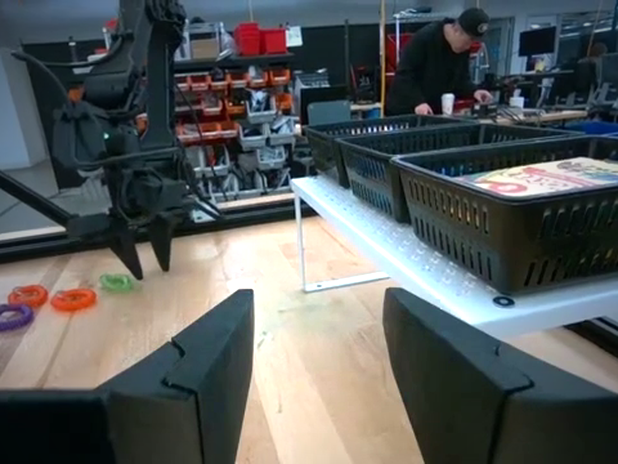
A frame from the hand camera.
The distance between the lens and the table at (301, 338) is 426 mm.
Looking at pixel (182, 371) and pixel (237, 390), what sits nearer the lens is pixel (182, 371).
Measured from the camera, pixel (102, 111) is 500 mm away.
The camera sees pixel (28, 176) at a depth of 3923 mm.
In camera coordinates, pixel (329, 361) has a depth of 390 mm.
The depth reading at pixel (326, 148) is 418 mm.
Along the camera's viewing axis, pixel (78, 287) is 552 mm out.
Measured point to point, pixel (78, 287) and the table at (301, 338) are 338 mm apart.
